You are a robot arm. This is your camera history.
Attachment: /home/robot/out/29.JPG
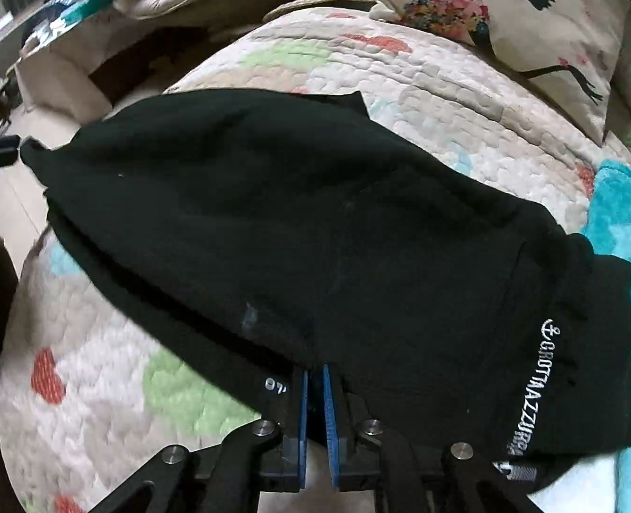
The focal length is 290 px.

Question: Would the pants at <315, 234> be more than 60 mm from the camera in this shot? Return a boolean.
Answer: true

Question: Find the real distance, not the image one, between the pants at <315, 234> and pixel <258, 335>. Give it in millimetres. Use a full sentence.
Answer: Going straight from the pants at <315, 234> to pixel <258, 335> covers 60 mm.

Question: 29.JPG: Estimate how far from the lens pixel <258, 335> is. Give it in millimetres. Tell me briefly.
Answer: The range from the camera to pixel <258, 335> is 131 mm.

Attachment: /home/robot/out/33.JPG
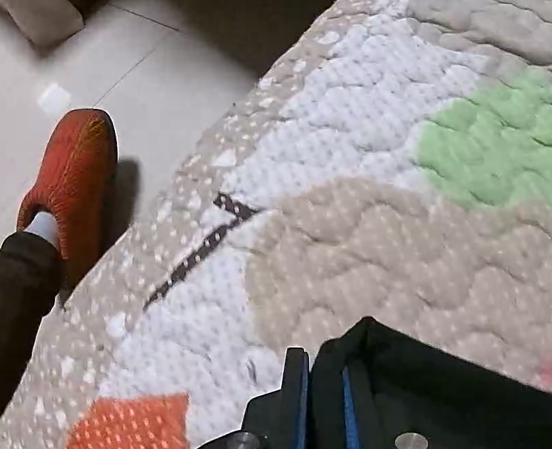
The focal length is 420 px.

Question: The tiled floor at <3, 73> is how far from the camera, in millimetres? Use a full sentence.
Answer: Seen from the camera, the tiled floor at <3, 73> lies at a depth of 867 mm.

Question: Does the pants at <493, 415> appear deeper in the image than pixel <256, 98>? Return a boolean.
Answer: false

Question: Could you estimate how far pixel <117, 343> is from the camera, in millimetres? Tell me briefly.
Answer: The scene depth at pixel <117, 343> is 169 mm.

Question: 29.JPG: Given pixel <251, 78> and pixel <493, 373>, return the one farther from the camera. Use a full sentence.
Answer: Of pixel <251, 78> and pixel <493, 373>, the camera is farther from pixel <251, 78>.

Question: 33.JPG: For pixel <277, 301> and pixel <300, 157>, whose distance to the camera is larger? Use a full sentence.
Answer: Depth comparison of pixel <277, 301> and pixel <300, 157>: the farther is pixel <300, 157>.

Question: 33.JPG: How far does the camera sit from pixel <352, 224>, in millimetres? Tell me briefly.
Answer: Pixel <352, 224> has a depth from the camera of 154 mm.

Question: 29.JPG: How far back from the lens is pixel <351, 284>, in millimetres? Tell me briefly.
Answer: The camera is separated from pixel <351, 284> by 144 mm.

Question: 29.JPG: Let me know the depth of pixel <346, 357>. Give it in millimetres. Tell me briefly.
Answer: The camera sees pixel <346, 357> at a depth of 127 mm.

